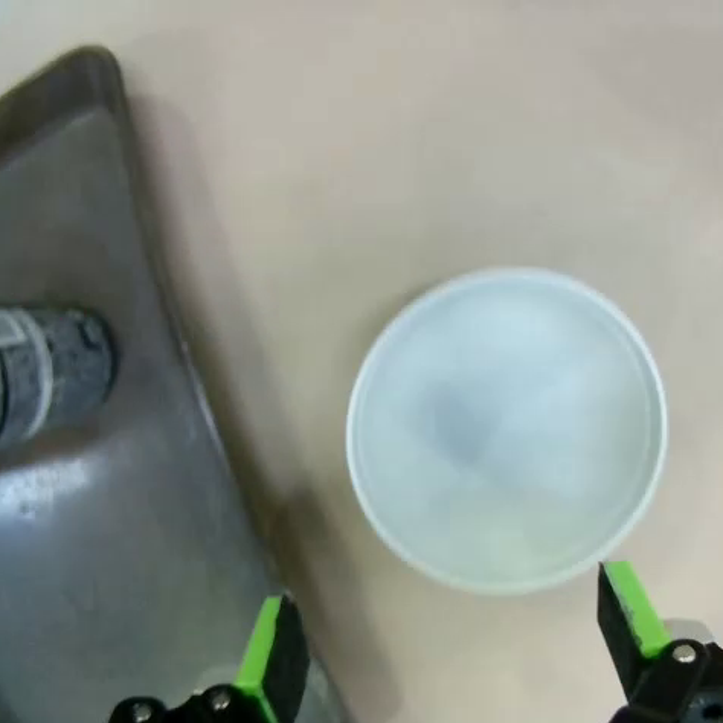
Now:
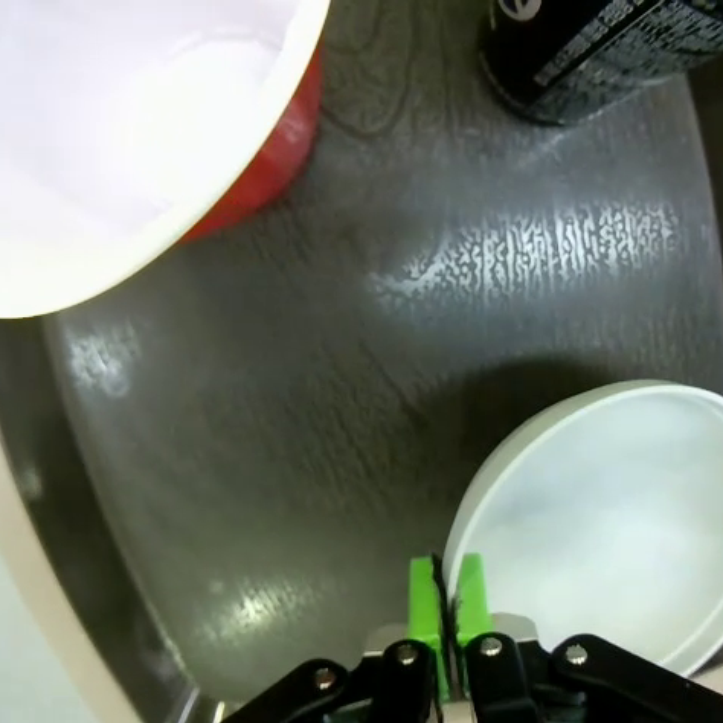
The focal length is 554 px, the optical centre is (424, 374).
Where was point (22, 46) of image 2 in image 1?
out of view
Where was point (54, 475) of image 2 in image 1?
out of view
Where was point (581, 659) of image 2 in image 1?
on the gripper
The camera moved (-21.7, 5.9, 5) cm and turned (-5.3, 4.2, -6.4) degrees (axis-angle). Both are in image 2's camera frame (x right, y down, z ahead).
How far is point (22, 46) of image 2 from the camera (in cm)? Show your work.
Match in image 1: out of view, so can't triangulate
Estimated depth ≈ 8.8 cm
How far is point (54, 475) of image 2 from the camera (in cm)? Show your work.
Match in image 1: out of view, so can't triangulate
Estimated depth ≈ 17.0 cm
